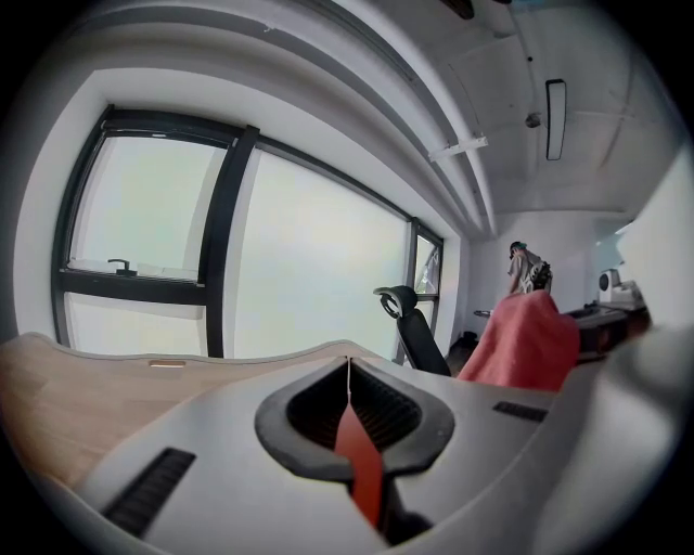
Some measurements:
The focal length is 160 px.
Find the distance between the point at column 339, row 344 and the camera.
About 0.686 m
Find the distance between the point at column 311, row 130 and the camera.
About 0.686 m
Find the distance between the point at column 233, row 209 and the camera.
About 0.653 m
